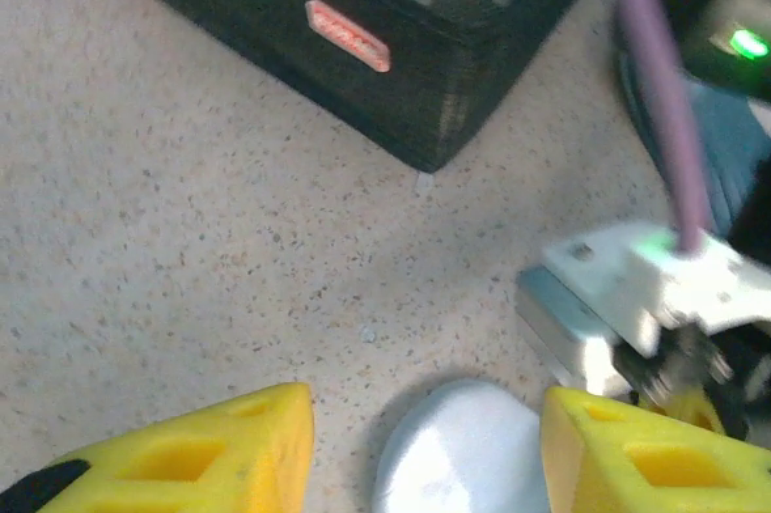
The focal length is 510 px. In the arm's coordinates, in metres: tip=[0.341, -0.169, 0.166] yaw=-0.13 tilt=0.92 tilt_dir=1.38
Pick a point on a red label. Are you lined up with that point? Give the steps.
Red label: at (347, 34)
Spot straight below the gripper: (399, 446)
Offset right in the picture ≈ -0.031 m
Offset up in the picture ≈ 0.171 m
Picture right, in the arm's axes = (cos(yaw), sin(yaw)) = (cos(-0.13), sin(-0.13)) = (0.992, -0.130)
Picture up, in the arm's axes = (-sin(yaw), cos(yaw)) = (0.130, 0.992)
Move = offset right * picture right + offset up * picture up = -0.031 * (0.992, -0.130) + 0.171 * (0.130, 0.992) = (-0.009, 0.174) m
Target = tip + move = (0.341, -0.169) + (-0.009, 0.174) = (0.332, 0.005) m
Distance to move = sqrt((-0.009)^2 + 0.174^2) = 0.174 m
Lined up (within 0.02 m)? 0.174 >= 0.02, so no
